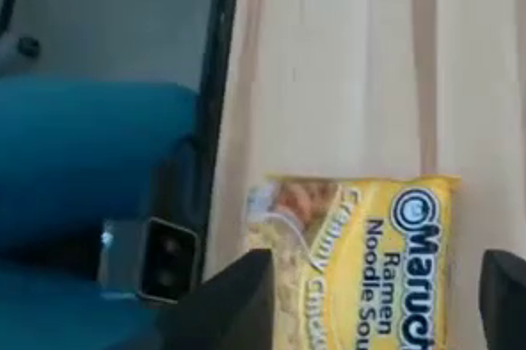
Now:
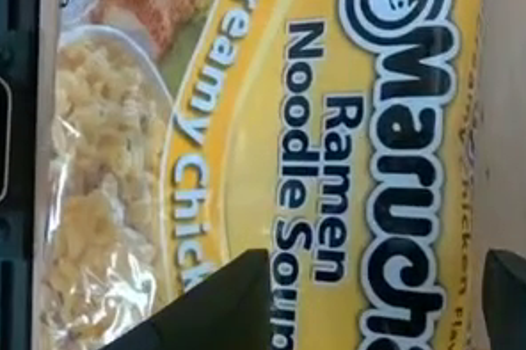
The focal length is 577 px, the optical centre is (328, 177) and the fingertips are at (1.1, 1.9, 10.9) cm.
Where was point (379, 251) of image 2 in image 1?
[407, 320]
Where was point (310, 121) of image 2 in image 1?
[376, 262]
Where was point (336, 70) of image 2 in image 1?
[389, 240]
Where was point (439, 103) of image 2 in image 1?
[434, 257]
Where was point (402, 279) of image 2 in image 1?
[417, 332]
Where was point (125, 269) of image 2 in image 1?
[280, 331]
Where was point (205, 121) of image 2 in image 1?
[325, 261]
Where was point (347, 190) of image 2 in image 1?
[393, 293]
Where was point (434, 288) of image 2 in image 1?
[431, 336]
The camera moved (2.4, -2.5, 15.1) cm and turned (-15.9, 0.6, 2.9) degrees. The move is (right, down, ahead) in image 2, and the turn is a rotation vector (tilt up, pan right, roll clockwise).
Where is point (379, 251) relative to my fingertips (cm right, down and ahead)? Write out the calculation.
In image 1: (407, 320)
Lens distortion: small
Without the rotation = (407, 320) rotated by (15.9, -0.6, -2.9) degrees = (402, 153)
Shift in y = 153 − 251 = -98 px
Pixels from centre = 153 − 177 = -24 px
Depth = (focal length × move down − pixels from centre × move ahead) / shift = (577 × (-2.5) − (-24) × 15.1) / (-98) = (-1442.5 − (-362.4)) / (-98) = -1080.1 / (-98) = 11.0 cm
Right of the camera = (x − centre x) × depth / focal length = (379 − 328) × 11.0 / 577 = 1.0 cm
Down from the camera = (y − centre y) × depth / focal length = (251 − 177) × 11.0 / 577 = 1.4 cm
Offset = (right, down, depth) − fingertips = (1.0, 1.4, 11.0) − (1.1, 1.9, 10.9) = (-0.1, -0.5, 0.1) cm
Between the fingers? yes
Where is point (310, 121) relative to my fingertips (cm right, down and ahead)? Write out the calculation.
In image 1: (376, 262)
Lens distortion: small
Without the rotation = (376, 262) rotated by (15.9, -0.6, -2.9) degrees = (370, 99)
Shift in x = 370 − 310 = 60 px
Pixels from centre = 370 − 328 = 42 px
Depth = (focal length × move right − pixels from centre × move ahead) / shift = (577 × 2.4 − 42 × 15.1) / 60 = (1384.8 − 634.2) / 60 = 750.6 / 60 = 12.5 cm
Right of the camera = (x − centre x) × depth / focal length = (310 − 328) × 12.5 / 577 = -0.4 cm
Down from the camera = (y − centre y) × depth / focal length = (121 − 177) × 12.5 / 577 = -1.2 cm
Offset = (right, down, depth) − fingertips = (-0.4, -1.2, 12.5) − (1.1, 1.9, 10.9) = (-1.5, -3.1, 1.6) cm
Between the fingers? no
